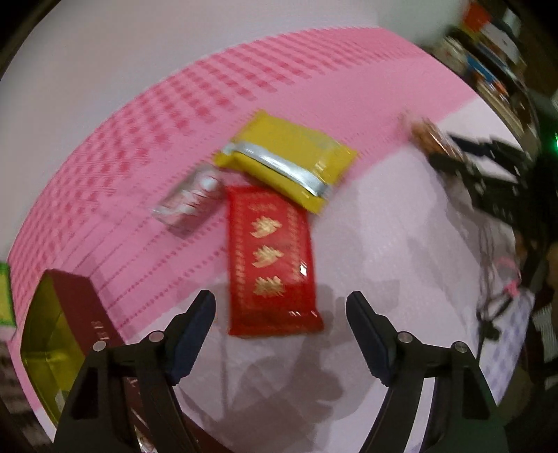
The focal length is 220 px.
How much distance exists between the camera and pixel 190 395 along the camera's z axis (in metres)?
0.111

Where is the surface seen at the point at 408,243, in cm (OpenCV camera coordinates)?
(9.7, 0.6, 14.0)

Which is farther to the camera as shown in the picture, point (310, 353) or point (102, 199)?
point (102, 199)

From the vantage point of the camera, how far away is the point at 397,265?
5.34 inches

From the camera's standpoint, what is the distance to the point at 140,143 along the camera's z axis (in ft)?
0.575

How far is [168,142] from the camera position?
0.173 meters

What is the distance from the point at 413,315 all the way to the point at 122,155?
0.305 meters

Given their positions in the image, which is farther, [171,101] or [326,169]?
[171,101]

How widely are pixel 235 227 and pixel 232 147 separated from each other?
0.060 meters

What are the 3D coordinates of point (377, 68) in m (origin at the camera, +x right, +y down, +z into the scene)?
(0.140, -0.238, 0.213)

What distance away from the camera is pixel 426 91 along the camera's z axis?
0.204 m

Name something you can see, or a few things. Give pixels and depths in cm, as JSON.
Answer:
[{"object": "flat red foil packet", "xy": [270, 261], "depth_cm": 12.5}]

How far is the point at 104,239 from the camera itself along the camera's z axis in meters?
0.146

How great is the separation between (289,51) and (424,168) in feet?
0.790

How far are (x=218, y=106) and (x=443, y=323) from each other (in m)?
0.283

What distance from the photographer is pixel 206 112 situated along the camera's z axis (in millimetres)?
183

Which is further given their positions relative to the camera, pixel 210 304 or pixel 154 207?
pixel 154 207

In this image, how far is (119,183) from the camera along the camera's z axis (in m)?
0.162
